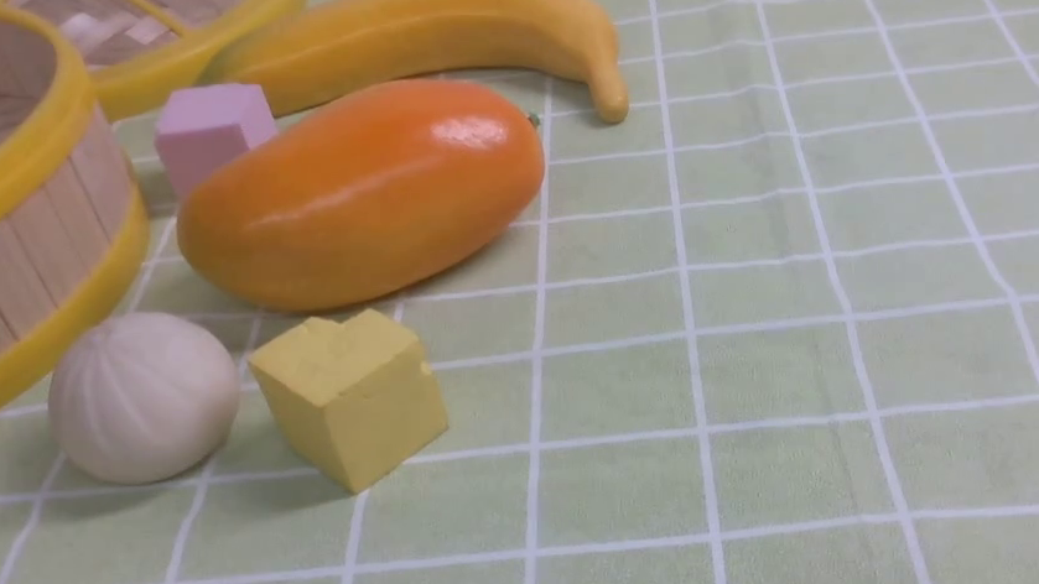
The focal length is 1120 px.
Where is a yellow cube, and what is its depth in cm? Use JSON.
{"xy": [343, 375], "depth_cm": 29.5}
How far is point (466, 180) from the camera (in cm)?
35.7
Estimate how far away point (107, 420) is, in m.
0.30
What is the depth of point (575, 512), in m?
0.30
